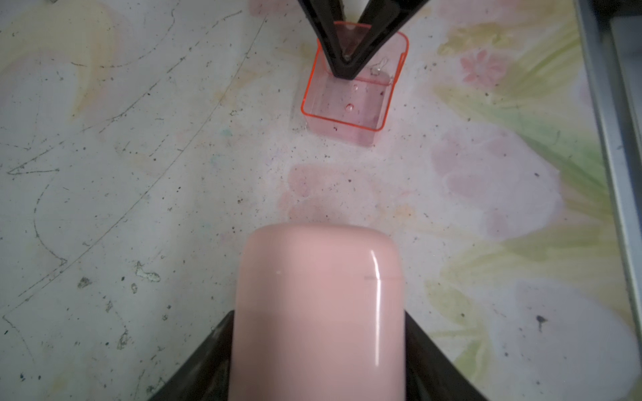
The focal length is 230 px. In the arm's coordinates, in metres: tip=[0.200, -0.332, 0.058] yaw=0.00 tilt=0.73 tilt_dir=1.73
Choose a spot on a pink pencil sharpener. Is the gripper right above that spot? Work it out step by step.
Pink pencil sharpener: at (344, 107)
Going straight down, the gripper lands at: (316, 321)
Offset right in the image ≈ 0.015 m
Offset up in the image ≈ 0.123 m
Image right, in the arm's axes = (cos(yaw), sin(yaw)) = (cos(0.00), sin(0.00)) = (1.000, 0.000)
Image up, in the arm's axes = (-sin(yaw), cos(yaw)) = (0.000, 1.000)
Move = offset right × image right + offset up × image up = 0.015 × (1.000, 0.000) + 0.123 × (0.000, 1.000) = (0.015, 0.123) m
New position = tip + move = (0.200, -0.332) + (0.015, 0.123) = (0.215, -0.209) m
Length of the move = √(0.015² + 0.123²) = 0.124 m
Lined up (within 0.02 m)? 0.124 ≥ 0.02, so no
